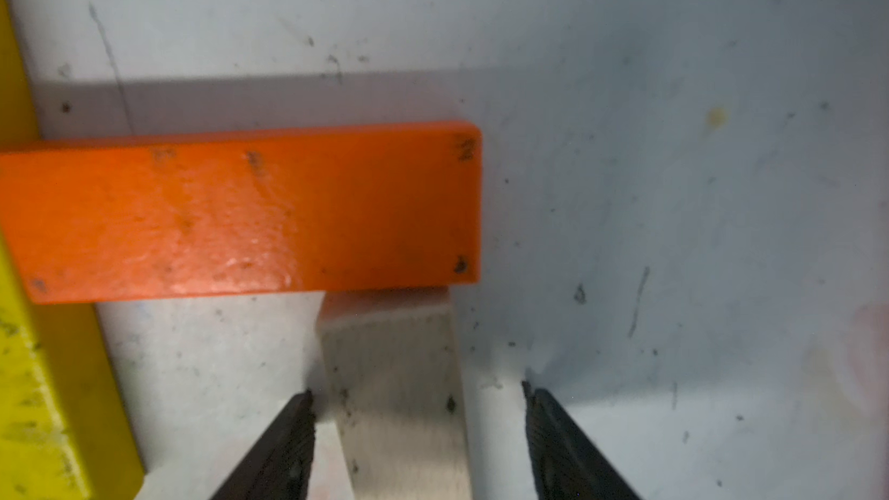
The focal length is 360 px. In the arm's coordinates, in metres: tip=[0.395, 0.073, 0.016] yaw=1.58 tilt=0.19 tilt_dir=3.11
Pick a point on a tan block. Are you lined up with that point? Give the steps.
Tan block: at (394, 370)
Where the gripper would land: (412, 406)
Gap right in the picture: about -0.004 m
Gap up in the picture: about 0.020 m
Picture right, in the arm's axes = (cos(yaw), sin(yaw)) = (cos(1.58), sin(1.58)) = (-0.009, 1.000)
Picture up, in the arm's axes = (-sin(yaw), cos(yaw)) = (-1.000, -0.009)
Move = gap right * picture right + gap up * picture up = -0.004 * (-0.009, 1.000) + 0.020 * (-1.000, -0.009) = (-0.020, -0.004) m
Target = tip + move = (0.395, 0.073) + (-0.020, -0.004) = (0.375, 0.069) m
Length of the move = sqrt((-0.020)^2 + (-0.004)^2) = 0.02040 m
Lined up (within 0.02 m)? 0.02040 >= 0.02, so no
